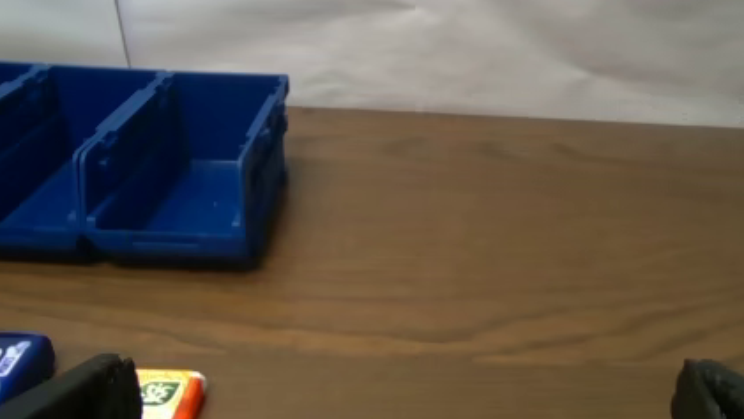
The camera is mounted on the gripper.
Suppose a camera move to centre the orange box at column 170, row 389 is too small. Which side of centre will the orange box at column 170, row 389 still be on, left or right?
left
If the orange box at column 170, row 389 were pushed directly toward the centre of the photo, which way would it move in the image, left or right?
right
